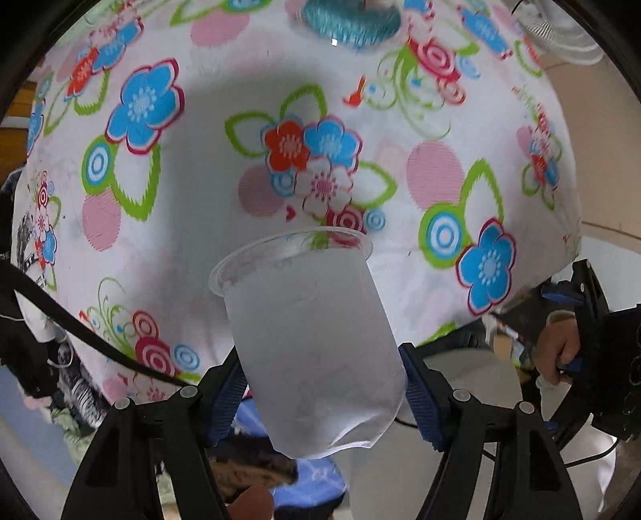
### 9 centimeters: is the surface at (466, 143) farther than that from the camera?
yes

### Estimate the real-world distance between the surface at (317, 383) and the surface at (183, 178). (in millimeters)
168 millimeters

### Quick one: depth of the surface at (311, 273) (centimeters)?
8.4 centimeters

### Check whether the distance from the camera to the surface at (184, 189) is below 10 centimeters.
no

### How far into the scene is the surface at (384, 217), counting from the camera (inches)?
7.0 inches

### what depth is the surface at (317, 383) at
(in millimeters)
76 millimeters

